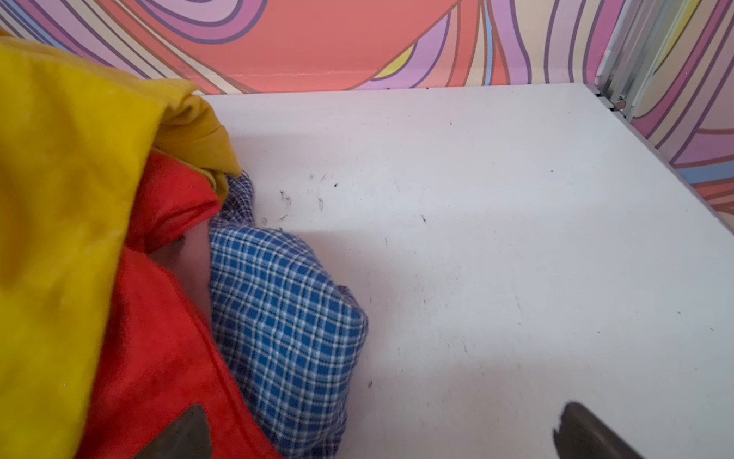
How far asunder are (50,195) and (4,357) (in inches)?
1.90

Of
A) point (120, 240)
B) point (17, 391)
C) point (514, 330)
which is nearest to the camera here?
point (17, 391)

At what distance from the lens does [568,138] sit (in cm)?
31.1

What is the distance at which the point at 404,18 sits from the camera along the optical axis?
36.7 centimetres

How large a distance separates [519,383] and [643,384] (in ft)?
0.196

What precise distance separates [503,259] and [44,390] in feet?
0.697

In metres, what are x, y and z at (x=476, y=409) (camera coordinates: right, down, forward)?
(0.050, 0.077, 0.169)

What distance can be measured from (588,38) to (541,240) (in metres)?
0.283

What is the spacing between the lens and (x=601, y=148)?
30.0cm

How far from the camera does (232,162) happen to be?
0.761 feet

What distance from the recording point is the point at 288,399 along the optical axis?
0.135 metres

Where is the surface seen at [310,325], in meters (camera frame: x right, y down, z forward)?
(-0.020, 0.032, 0.133)

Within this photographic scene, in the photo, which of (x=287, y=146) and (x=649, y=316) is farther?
(x=287, y=146)

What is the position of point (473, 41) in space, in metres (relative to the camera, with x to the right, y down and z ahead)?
(0.116, -0.191, 0.382)

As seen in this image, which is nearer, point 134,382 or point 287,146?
point 134,382

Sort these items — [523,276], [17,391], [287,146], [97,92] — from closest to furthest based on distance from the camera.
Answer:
[17,391] < [97,92] < [523,276] < [287,146]

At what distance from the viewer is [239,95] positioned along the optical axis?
372mm

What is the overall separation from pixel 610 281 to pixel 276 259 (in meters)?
0.194

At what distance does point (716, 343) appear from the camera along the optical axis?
7.35 inches

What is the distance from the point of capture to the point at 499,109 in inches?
13.62

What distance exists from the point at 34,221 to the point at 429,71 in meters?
0.373

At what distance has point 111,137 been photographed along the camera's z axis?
0.471 ft

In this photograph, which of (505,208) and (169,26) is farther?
(169,26)
